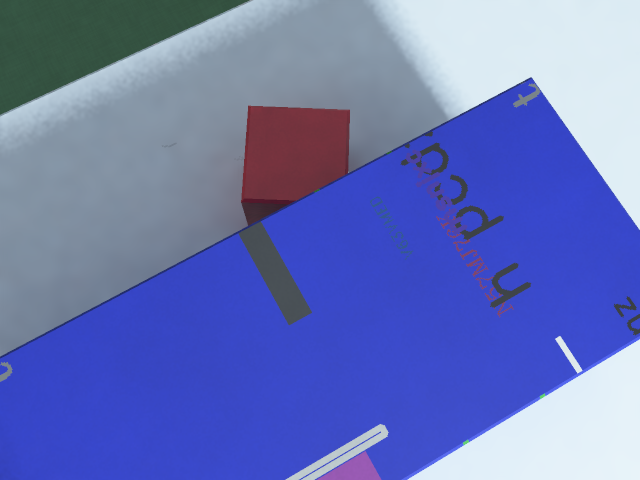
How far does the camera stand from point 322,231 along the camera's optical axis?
0.192 meters

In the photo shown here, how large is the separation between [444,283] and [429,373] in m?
0.024

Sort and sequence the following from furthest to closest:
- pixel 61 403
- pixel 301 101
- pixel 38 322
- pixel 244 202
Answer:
1. pixel 301 101
2. pixel 38 322
3. pixel 244 202
4. pixel 61 403

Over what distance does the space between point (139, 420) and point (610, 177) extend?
0.193 metres

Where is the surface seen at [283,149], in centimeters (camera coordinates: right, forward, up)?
(-1.2, 23.4, 3.0)

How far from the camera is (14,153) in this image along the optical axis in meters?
0.270

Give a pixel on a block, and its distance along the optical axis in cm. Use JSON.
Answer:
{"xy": [291, 155], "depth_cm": 23.3}

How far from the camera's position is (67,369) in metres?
0.182

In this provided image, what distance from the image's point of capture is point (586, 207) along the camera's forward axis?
195mm

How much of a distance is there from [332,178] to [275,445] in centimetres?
9.1

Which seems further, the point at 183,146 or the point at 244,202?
the point at 183,146

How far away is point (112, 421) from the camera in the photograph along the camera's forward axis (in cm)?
17.8

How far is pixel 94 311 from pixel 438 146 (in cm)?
10.3

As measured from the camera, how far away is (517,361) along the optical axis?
183 mm

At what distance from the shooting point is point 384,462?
0.176 meters

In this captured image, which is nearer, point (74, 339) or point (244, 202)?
point (74, 339)

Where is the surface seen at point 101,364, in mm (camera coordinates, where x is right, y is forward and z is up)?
(-56, 182, -32)

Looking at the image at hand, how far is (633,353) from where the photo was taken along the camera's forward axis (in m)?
0.251
